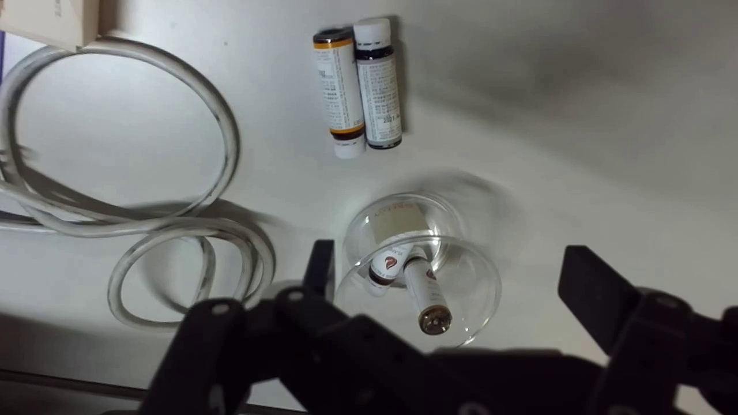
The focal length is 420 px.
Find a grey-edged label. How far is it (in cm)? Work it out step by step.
Pixel: (378, 95)
Edge pixels: (375, 59), (385, 144)
Span in the image = sqrt((385 - 375)^2 + (144 - 59)^2) = 86 px
Real span ≈ 5.4 cm
Distance = focal length * real span / span in the image = 420 * 5.4 / 86 = 26.4 cm
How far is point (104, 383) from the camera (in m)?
0.399
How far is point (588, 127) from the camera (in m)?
0.320
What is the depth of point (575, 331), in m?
0.448
